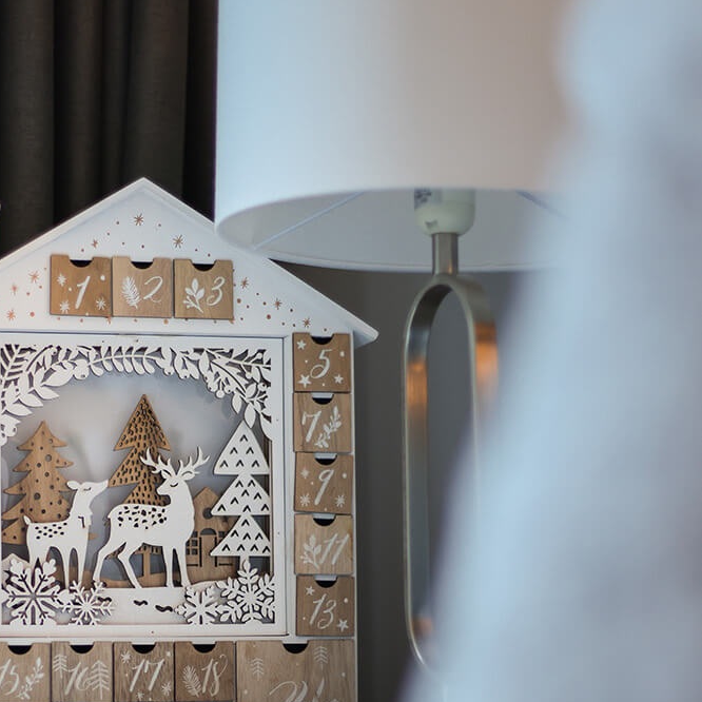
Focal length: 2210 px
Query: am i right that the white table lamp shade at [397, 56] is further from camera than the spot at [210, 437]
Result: No.
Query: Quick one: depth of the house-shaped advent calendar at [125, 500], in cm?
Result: ~159.7 cm.
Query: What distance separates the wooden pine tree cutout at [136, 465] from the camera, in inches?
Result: ~63.3 in.
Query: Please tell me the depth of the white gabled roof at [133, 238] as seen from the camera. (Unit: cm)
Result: ~161.2 cm.
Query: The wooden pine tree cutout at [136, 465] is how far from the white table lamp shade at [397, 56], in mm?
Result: ~407 mm.
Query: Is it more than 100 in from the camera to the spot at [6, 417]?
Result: No.
